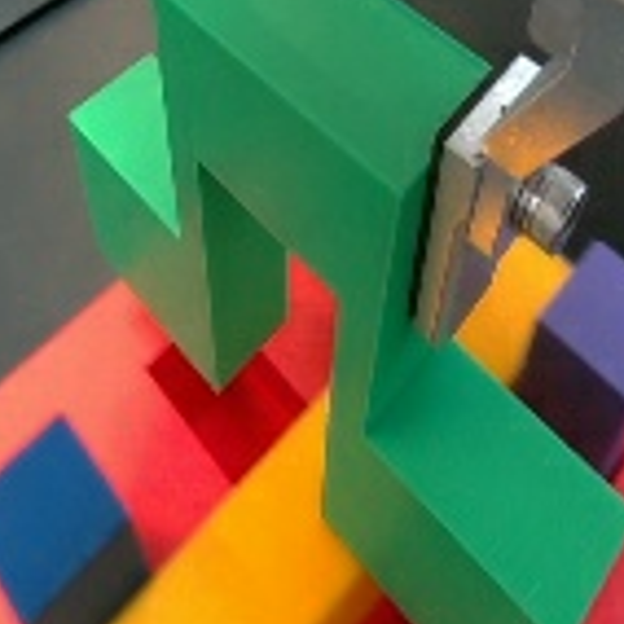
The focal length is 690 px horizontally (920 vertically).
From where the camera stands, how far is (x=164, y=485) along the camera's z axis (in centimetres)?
22.2

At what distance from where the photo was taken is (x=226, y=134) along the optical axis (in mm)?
137

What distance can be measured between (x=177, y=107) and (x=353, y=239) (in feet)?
0.162

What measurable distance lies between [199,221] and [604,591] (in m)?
0.145

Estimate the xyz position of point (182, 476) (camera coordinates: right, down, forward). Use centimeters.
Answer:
(-4.3, 4.1, 22.3)

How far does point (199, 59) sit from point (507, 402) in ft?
0.286

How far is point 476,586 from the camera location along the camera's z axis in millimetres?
142

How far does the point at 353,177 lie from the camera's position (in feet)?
0.372

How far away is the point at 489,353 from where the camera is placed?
21.2 centimetres

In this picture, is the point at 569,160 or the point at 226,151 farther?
the point at 569,160

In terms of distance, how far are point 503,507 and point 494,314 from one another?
0.084 meters

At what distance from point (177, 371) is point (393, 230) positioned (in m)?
0.165

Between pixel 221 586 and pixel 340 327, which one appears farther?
pixel 221 586

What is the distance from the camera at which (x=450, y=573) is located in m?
0.148

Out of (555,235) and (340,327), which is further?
(340,327)

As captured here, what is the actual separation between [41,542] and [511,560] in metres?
0.103

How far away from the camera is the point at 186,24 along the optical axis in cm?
12.9

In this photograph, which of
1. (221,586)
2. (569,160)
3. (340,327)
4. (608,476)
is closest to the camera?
(340,327)

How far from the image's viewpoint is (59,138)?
37.8cm

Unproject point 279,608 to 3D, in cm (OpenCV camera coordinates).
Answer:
(-0.8, 5.7, 17.5)

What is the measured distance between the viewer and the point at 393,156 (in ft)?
0.365

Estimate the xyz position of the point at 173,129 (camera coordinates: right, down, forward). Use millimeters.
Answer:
(-31, -30, 152)

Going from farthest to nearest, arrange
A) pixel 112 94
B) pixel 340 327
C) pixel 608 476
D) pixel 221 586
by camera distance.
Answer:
pixel 608 476
pixel 112 94
pixel 221 586
pixel 340 327
